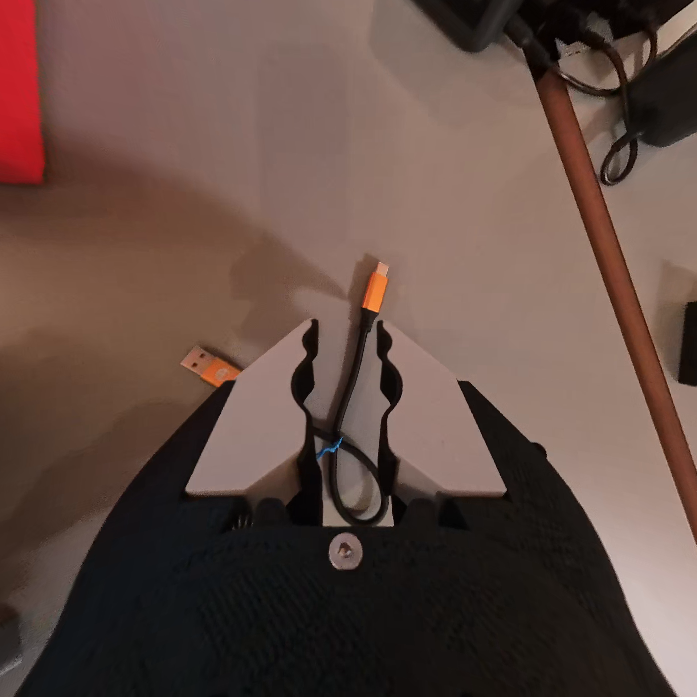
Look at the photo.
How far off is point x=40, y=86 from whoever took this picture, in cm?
14.5 cm.
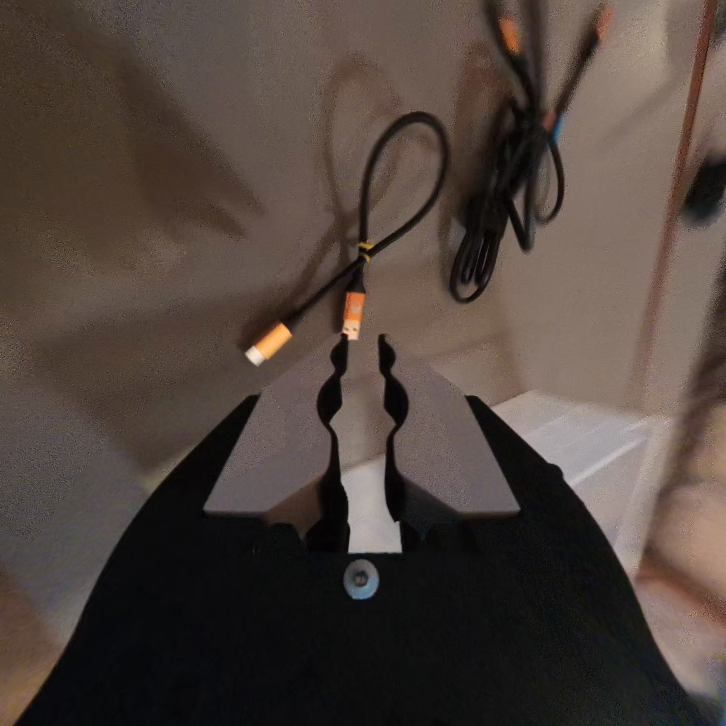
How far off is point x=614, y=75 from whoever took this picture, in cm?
24.6 cm.
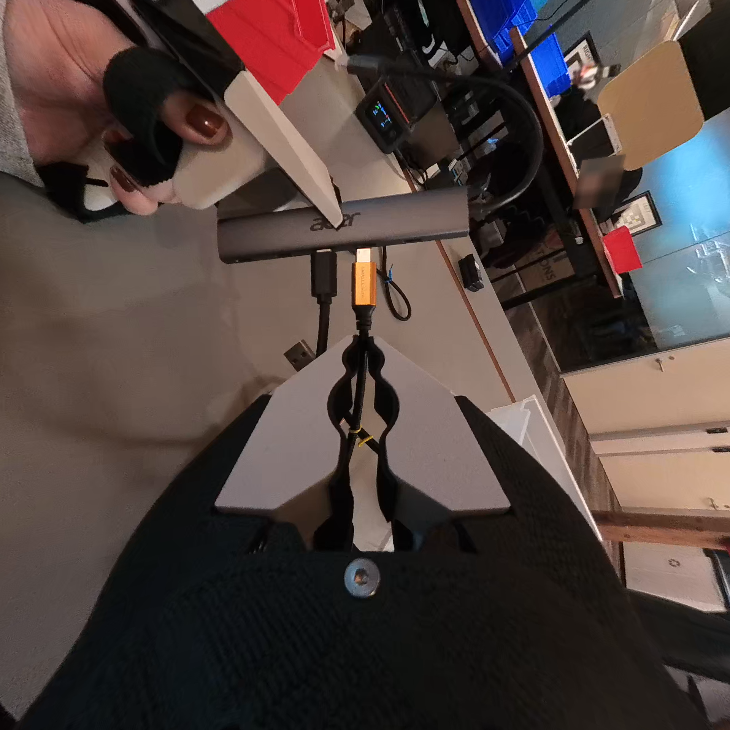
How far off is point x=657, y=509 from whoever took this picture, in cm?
390.3 cm.
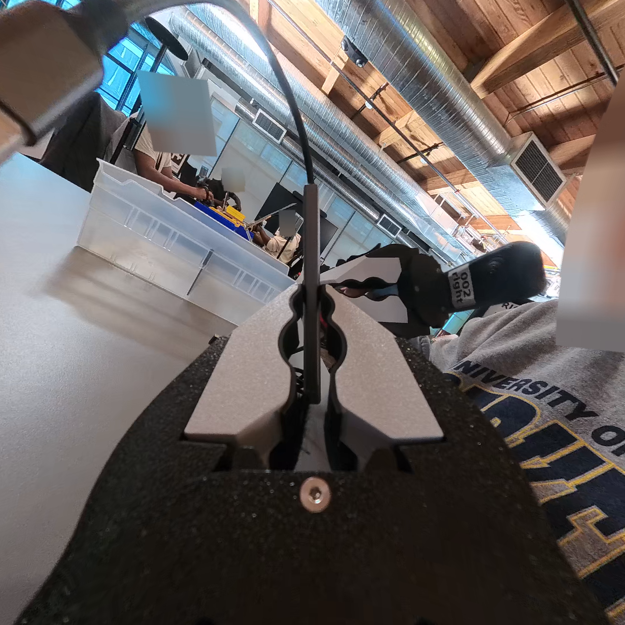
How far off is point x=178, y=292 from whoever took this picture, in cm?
35.3 cm.
